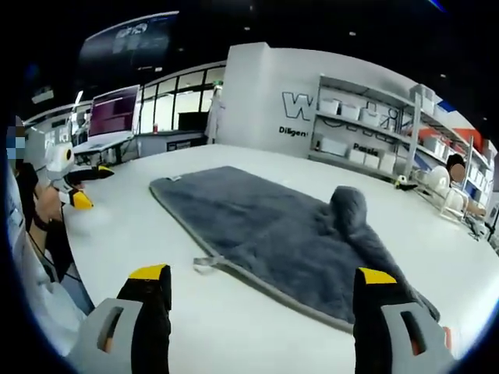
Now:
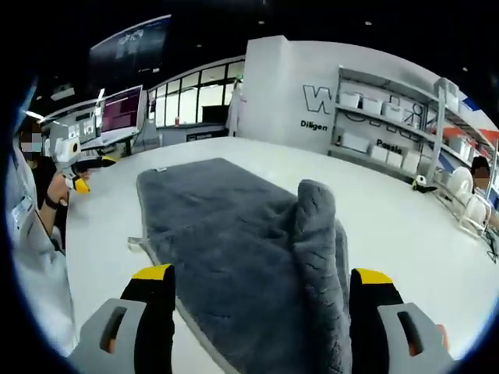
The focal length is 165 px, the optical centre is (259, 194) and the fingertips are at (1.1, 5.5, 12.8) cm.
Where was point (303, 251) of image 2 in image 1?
[358, 239]
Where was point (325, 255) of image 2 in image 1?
[377, 240]
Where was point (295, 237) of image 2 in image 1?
[348, 231]
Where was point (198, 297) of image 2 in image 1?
[310, 293]
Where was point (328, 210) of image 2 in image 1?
[364, 208]
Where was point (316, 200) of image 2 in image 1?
[356, 201]
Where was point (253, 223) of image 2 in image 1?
[309, 224]
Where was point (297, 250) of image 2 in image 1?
[353, 240]
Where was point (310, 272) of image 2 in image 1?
[373, 252]
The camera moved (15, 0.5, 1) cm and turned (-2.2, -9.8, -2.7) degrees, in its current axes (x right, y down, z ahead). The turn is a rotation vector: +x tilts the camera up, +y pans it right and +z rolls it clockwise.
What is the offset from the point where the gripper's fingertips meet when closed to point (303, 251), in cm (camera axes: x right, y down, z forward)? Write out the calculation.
In image 1: (358, 239)
Lens distortion: too large to triangulate
Estimated depth ≈ 20.6 cm
Right of the camera ≈ 5.9 cm
Down from the camera ≈ 7.6 cm
From the fingertips = (right, down, depth) - fingertips = (5.9, 7.6, 20.6) - (1.1, 5.5, 12.8) = (4.8, 2.1, 7.8) cm
Between the fingers? no
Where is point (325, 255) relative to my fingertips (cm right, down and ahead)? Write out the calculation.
In image 1: (377, 240)
Lens distortion: too large to triangulate
Estimated depth ≈ 18.2 cm
Right of the camera ≈ 8.1 cm
Down from the camera ≈ 7.5 cm
From the fingertips = (right, down, depth) - fingertips = (8.1, 7.5, 18.2) - (1.1, 5.5, 12.8) = (7.0, 2.0, 5.4) cm
Between the fingers? no
